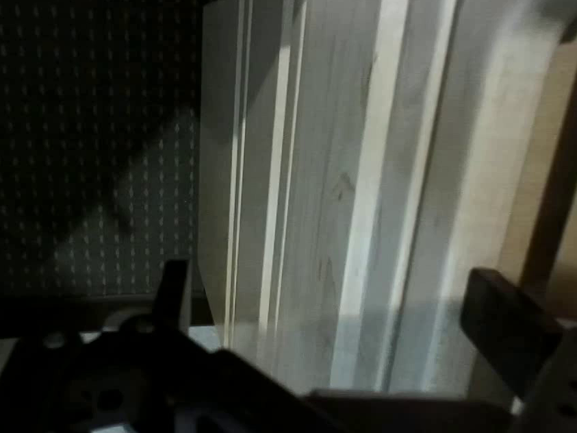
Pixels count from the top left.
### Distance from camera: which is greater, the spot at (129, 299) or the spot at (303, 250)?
The spot at (129, 299)

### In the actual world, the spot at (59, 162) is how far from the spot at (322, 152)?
~64.3 centimeters

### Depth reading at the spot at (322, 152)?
~26.5 centimeters

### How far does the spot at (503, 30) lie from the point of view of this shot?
~14.0 centimeters

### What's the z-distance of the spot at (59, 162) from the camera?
~77.7 centimeters

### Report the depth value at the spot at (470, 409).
~9.8 centimeters

